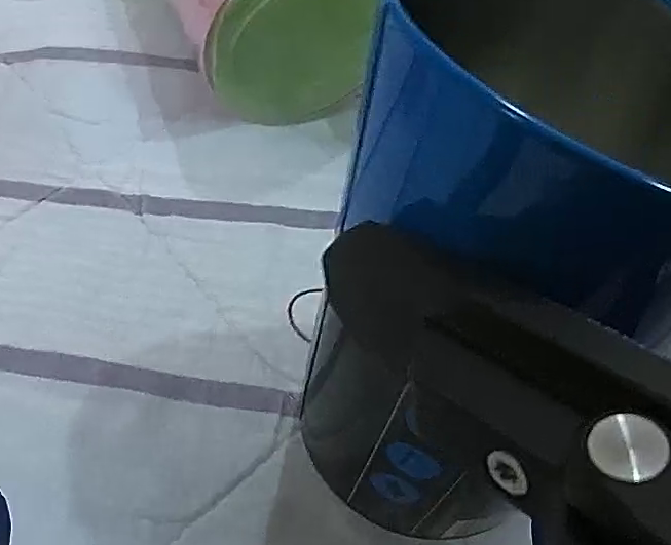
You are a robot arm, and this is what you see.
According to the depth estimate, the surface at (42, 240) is 17.4 cm from the camera.
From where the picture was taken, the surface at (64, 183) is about 18.8 cm away.
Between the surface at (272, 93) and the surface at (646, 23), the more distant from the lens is the surface at (272, 93).
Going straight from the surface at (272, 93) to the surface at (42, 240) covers 8.7 cm.
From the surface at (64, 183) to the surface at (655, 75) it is 16.8 cm.
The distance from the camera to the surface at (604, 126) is 10.6 cm.
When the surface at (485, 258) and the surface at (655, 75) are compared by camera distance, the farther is the surface at (655, 75).
